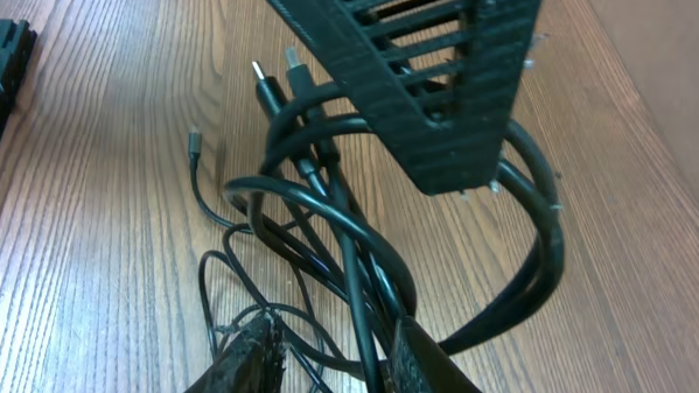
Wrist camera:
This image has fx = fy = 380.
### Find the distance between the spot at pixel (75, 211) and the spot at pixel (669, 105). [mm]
around 678 millimeters

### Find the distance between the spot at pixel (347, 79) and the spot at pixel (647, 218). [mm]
around 488 millimeters

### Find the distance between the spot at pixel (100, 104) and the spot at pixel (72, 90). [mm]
around 36 millimeters

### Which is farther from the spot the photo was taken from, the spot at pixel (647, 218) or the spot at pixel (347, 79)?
the spot at pixel (647, 218)

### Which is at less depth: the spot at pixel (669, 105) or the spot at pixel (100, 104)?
the spot at pixel (100, 104)

